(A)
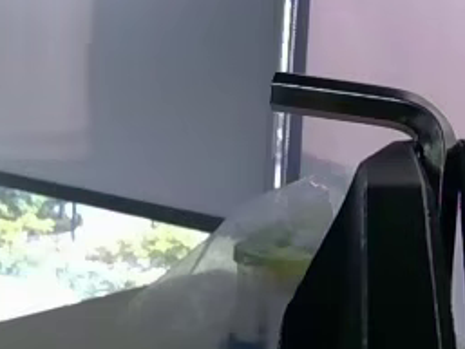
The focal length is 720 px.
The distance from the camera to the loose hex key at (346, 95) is 100mm.
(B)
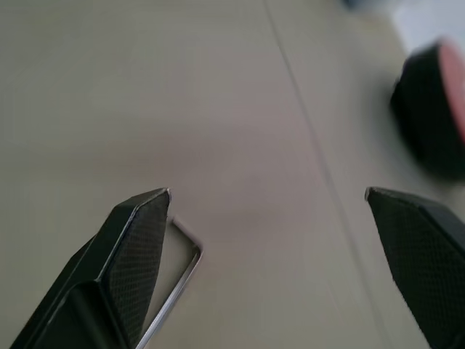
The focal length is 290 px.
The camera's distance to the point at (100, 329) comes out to 61mm.
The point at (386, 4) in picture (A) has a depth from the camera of 820mm.
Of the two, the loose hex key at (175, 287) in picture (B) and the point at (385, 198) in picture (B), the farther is the loose hex key at (175, 287) in picture (B).
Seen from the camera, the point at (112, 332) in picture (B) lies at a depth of 63mm.
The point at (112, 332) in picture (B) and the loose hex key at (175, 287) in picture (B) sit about 85mm from each other.
